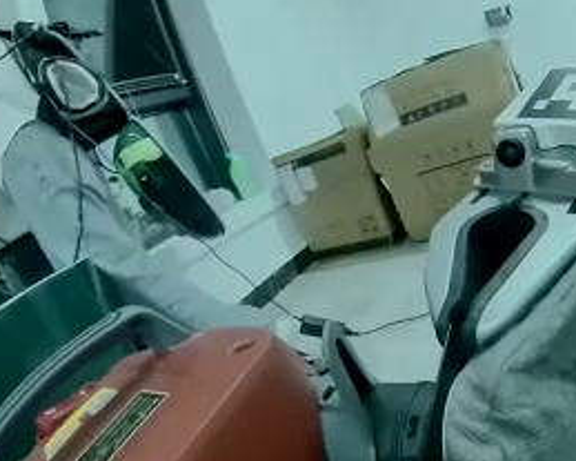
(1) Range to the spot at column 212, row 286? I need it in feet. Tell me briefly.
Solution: Looks like 4.6 ft.
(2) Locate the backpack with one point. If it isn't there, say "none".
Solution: none
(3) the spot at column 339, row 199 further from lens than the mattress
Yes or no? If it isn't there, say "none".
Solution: none
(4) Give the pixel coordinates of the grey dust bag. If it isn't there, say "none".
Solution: column 557, row 381
